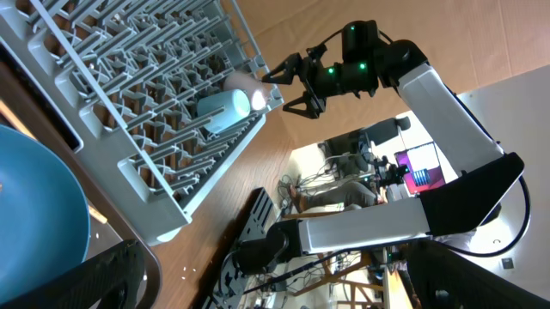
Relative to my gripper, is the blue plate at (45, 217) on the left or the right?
left
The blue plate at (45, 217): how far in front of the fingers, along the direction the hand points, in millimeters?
160
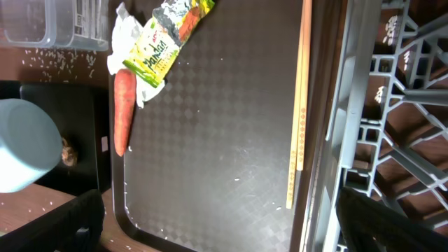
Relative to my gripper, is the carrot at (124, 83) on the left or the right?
left
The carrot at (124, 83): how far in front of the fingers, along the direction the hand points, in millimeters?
237
